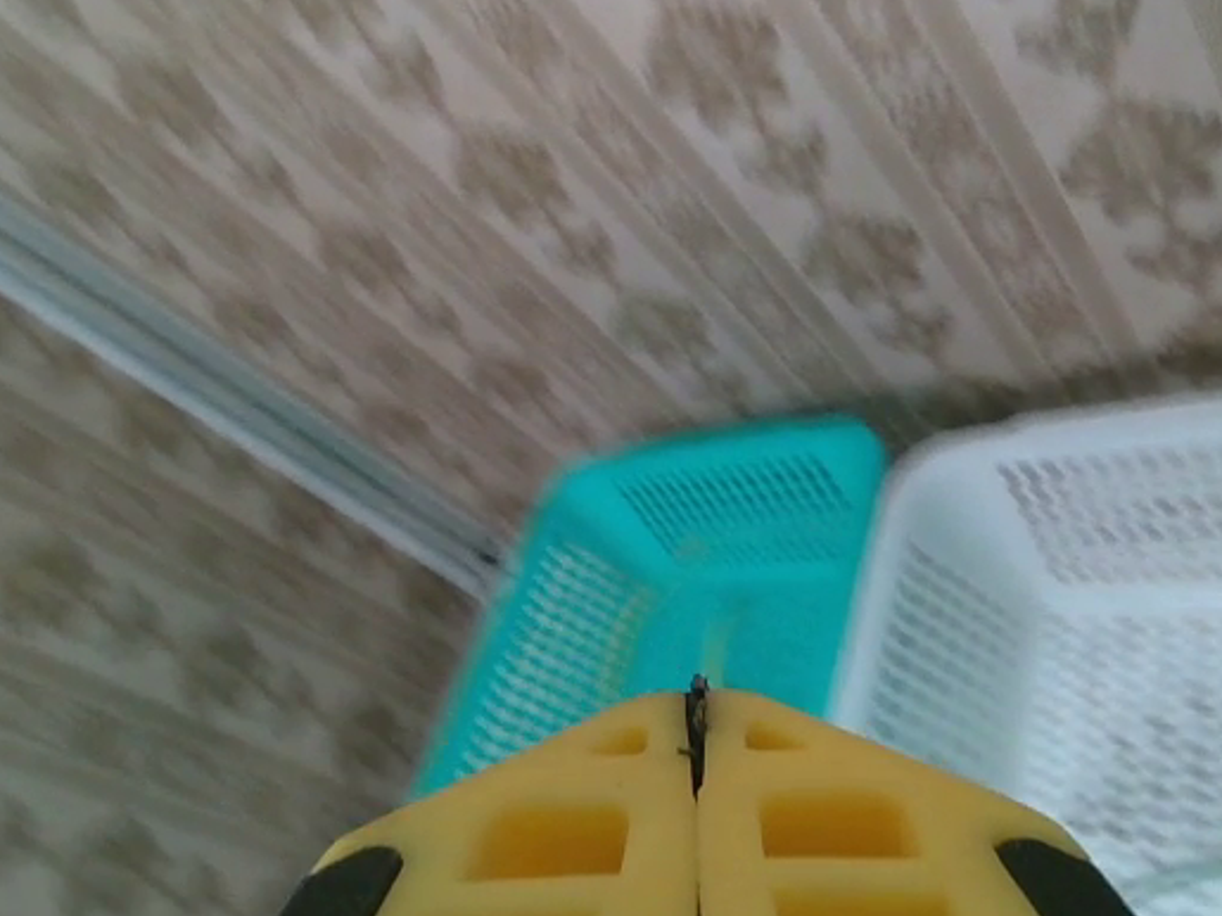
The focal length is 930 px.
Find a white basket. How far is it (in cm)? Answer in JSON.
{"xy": [1142, 620], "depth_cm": 44.2}
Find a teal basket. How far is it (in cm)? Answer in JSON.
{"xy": [684, 556], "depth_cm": 64.9}
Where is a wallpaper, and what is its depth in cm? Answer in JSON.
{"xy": [551, 136], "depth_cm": 47.2}
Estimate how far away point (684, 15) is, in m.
0.40
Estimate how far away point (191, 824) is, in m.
0.65
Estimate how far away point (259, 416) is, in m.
0.73
